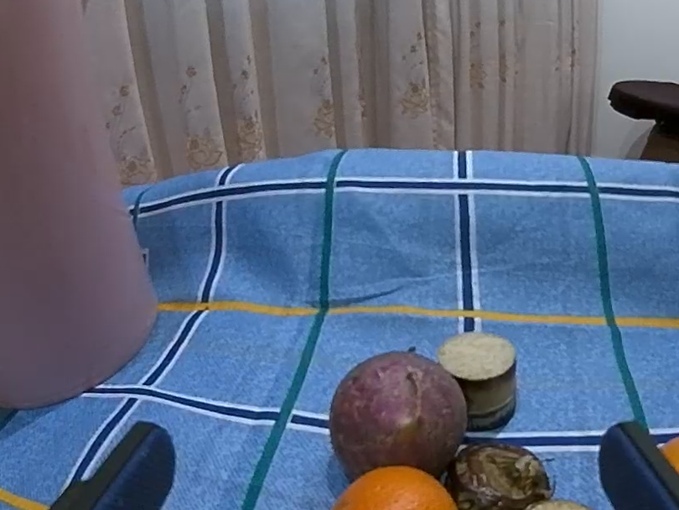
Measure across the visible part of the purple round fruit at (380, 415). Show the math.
Physical size ≈ 4.7 cm
Opposite edges: (330, 417), (466, 412)
Size in pixels = √((466 - 330)² + (417 - 412)²) = 136 px
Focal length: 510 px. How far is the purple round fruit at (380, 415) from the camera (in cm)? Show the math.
Depth = focal length × physical size / size in pixels = 510 × 4.7 / 136 = 17.6 cm
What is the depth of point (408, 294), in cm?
27.6
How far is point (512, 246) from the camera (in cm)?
27.7
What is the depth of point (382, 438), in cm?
15.9
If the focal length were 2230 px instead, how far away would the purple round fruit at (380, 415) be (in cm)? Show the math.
Depth = focal length × physical size / size in pixels = 2230 × 4.7 / 136 = 77.1 cm
